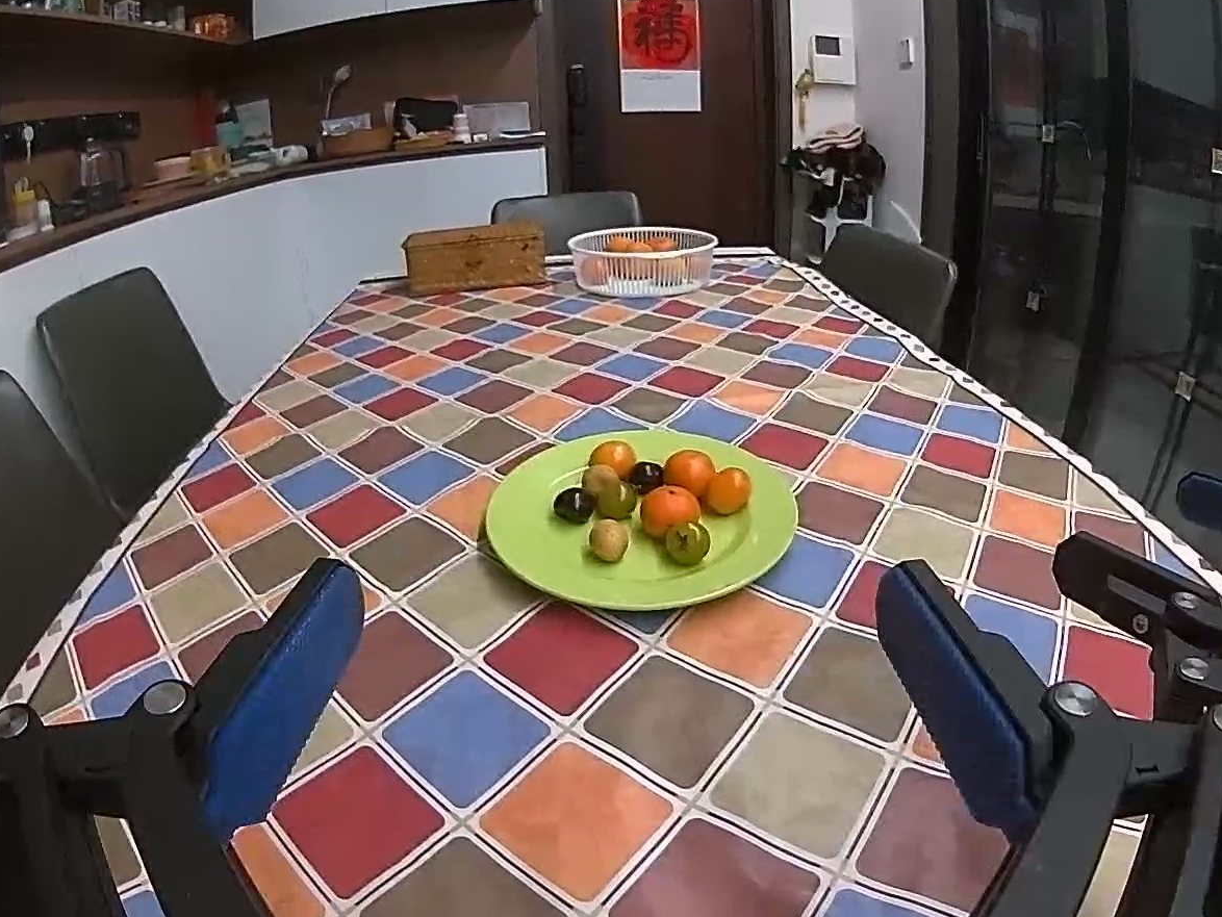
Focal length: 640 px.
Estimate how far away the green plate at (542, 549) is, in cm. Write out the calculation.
Actual size ≈ 21.7 cm
Opposite edges: (485, 520), (797, 520)
Size in the image = 797 − 485 = 312 px
Distance = focal length × actual size ÷ size in the image = 640 × 21.7 ÷ 312 = 44.5 cm
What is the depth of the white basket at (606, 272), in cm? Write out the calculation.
Actual size ≈ 23.1 cm
Opposite edges: (574, 262), (711, 262)
Size in the image = 711 − 574 = 137 px
Distance = focal length × actual size ÷ size in the image = 640 × 23.1 ÷ 137 = 107.9 cm
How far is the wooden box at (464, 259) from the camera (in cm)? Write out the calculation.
Actual size ≈ 24.7 cm
Opposite edges: (407, 265), (543, 251)
Size in the image = √((543 − 407)² + (265 − 251)²) = 137 px
Distance = focal length × actual size ÷ size in the image = 640 × 24.7 ÷ 137 = 115.4 cm
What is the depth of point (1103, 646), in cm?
29.1
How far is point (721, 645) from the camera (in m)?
0.342
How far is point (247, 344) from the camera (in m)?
1.548
